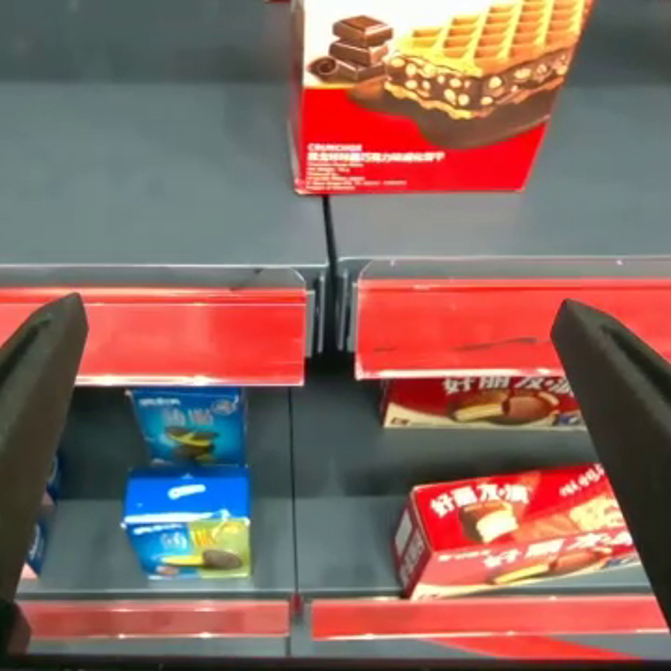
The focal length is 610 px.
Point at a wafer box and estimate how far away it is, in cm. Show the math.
Position in the image: (429, 77)
Endpoints: (295, 96), (556, 96)
Size in the image = 556 - 295 = 261 px
Physical size ≈ 9.9 cm
Distance from the camera = focal length · physical size / size in the image = 610 · 9.9 / 261 = 23.1 cm
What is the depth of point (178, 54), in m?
0.341
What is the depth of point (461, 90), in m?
0.227
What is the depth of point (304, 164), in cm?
25.0
